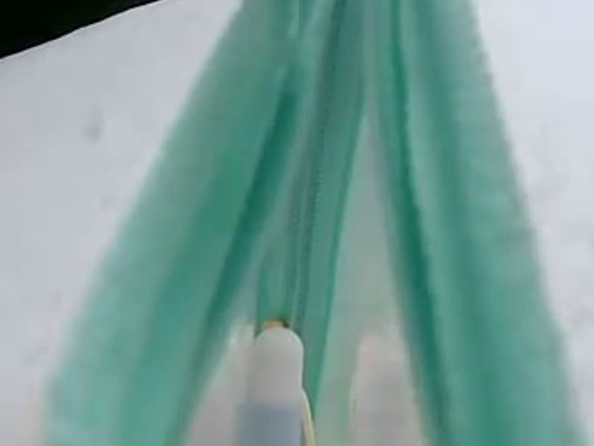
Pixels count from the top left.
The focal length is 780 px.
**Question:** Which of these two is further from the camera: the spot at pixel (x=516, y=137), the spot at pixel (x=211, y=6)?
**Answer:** the spot at pixel (x=211, y=6)

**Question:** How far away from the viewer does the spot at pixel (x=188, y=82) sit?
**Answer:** 45.0cm

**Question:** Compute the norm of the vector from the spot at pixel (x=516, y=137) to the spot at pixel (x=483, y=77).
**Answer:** 4.0cm

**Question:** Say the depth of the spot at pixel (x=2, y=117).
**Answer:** 43.6cm

